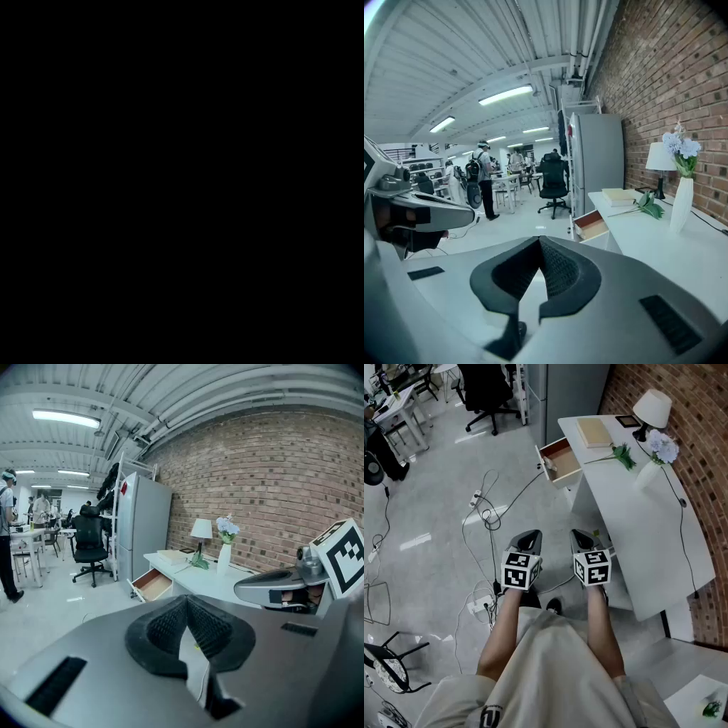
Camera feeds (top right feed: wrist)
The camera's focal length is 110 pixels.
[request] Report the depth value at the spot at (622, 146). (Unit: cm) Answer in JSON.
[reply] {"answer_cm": 106.5}
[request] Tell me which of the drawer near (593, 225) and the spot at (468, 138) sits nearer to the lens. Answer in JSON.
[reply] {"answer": "drawer near (593, 225)"}
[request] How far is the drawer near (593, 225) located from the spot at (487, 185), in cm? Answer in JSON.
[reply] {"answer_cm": 191.4}
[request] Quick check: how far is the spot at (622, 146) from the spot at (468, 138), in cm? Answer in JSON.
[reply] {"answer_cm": 552.8}
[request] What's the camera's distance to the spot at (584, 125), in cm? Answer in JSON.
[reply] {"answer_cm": 106.7}
